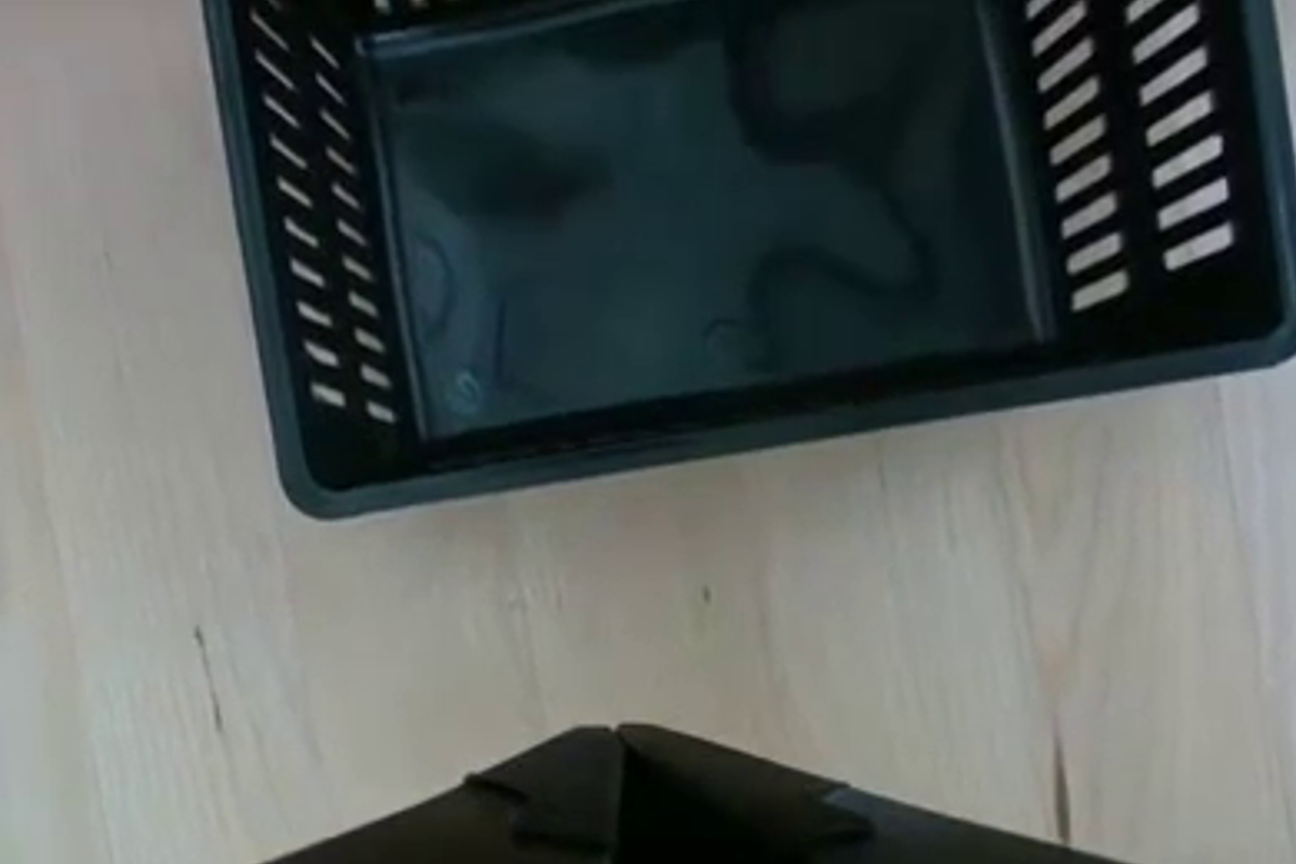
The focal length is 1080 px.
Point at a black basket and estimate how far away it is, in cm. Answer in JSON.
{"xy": [739, 217], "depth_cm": 20.9}
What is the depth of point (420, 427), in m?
0.213
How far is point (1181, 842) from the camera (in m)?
0.208
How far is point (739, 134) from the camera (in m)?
0.209
